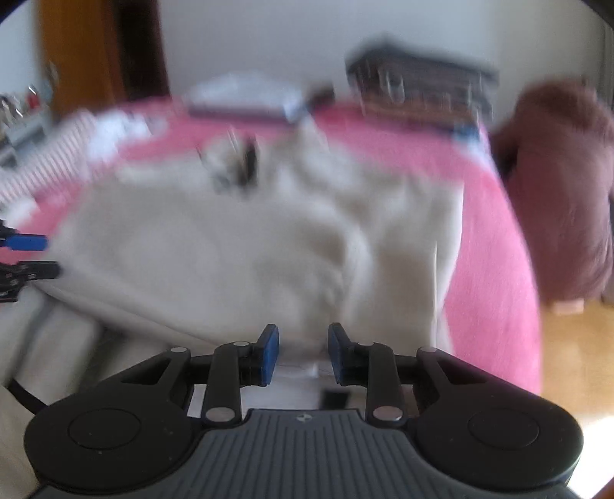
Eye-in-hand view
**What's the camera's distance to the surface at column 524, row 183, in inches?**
approximately 24.2 in

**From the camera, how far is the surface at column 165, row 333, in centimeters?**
approximately 16.8 cm

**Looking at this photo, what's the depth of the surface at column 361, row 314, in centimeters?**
approximately 16.9 cm

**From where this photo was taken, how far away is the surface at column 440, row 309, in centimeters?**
approximately 17.4 cm

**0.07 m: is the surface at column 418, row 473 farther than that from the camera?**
no

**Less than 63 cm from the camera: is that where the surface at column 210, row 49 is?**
no

